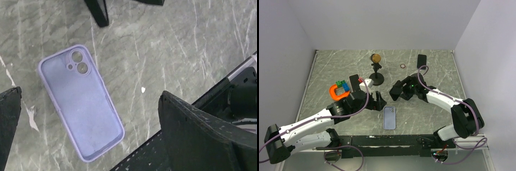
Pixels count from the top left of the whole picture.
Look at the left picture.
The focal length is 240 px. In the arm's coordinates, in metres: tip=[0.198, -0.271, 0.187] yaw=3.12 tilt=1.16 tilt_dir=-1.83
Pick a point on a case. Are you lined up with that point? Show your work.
Case: pixel (90, 93)
Spot straight below the gripper: (30, 105)
Gap right in the image: about 0.081 m
Gap up in the image: about 0.020 m
Image right, in the arm's axes = (cos(yaw), sin(yaw)) = (cos(3.12), sin(3.12)) = (-1.000, 0.022)
Image up, in the arm's axes = (-sin(yaw), cos(yaw)) = (-0.022, -1.000)
Move = gap right * image right + gap up * image up = 0.081 * (-1.000, 0.022) + 0.020 * (-0.022, -1.000) = (-0.081, -0.018) m
New position = tip + move = (0.198, -0.271) + (-0.081, -0.018) = (0.117, -0.289) m
Distance to move = sqrt((-0.081)^2 + (-0.018)^2) = 0.083 m
Lined up (within 0.02 m)? 0.083 >= 0.02, so no
